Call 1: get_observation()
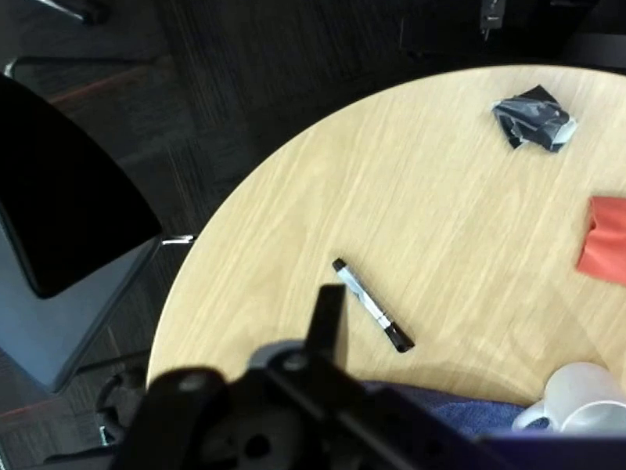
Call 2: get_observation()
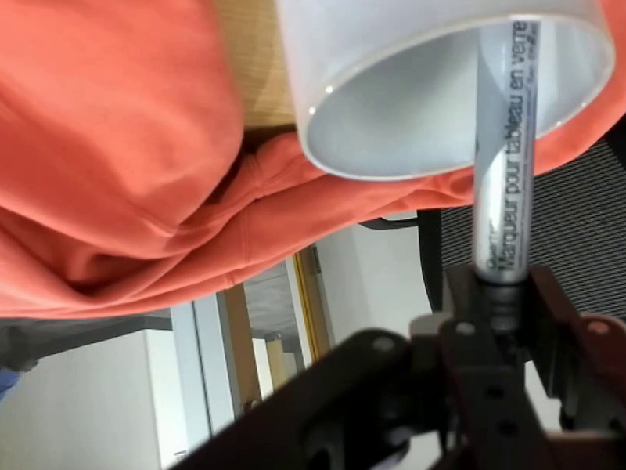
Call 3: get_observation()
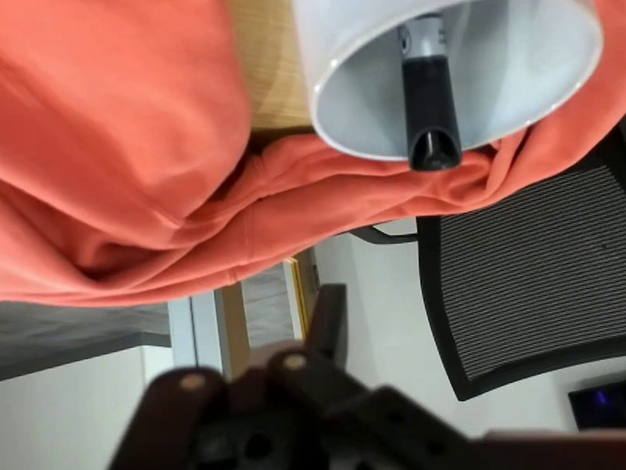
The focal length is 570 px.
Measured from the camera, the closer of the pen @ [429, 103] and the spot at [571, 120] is the pen @ [429, 103].
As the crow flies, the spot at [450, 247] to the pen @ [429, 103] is 92.3 cm.
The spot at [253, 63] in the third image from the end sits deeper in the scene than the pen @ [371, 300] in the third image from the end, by 71.3 cm.
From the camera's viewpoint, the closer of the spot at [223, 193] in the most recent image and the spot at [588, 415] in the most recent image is the spot at [223, 193] in the most recent image.
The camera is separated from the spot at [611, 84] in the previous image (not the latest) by 34.6 cm.
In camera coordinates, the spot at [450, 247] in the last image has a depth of 107.2 cm.
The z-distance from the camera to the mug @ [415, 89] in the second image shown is 19.0 cm.
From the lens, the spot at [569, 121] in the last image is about 39.9 cm away.
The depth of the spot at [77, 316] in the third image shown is 363.2 cm.
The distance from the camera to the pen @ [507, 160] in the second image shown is 14.1 cm.
